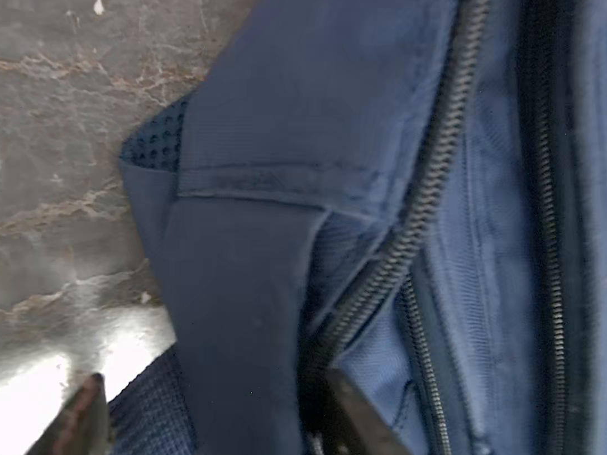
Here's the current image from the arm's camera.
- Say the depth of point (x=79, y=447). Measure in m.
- It's 0.066 meters away.
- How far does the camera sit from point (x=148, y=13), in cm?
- Close to 9.3 centimeters.
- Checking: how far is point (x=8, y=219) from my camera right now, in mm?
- Somewhere near 83 millimeters.
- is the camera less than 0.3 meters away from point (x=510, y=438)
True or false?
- True.
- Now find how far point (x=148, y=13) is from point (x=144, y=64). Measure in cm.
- About 1.3 centimeters.
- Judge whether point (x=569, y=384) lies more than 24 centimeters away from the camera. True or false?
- False.
